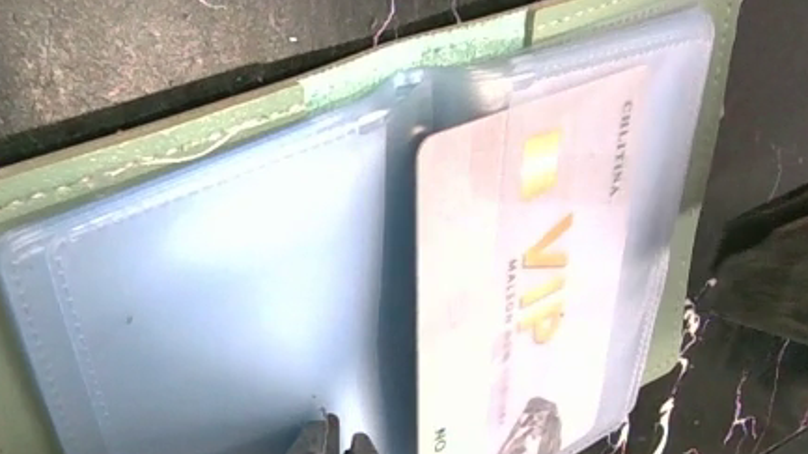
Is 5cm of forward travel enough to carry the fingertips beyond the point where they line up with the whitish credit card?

yes

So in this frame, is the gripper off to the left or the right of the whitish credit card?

left

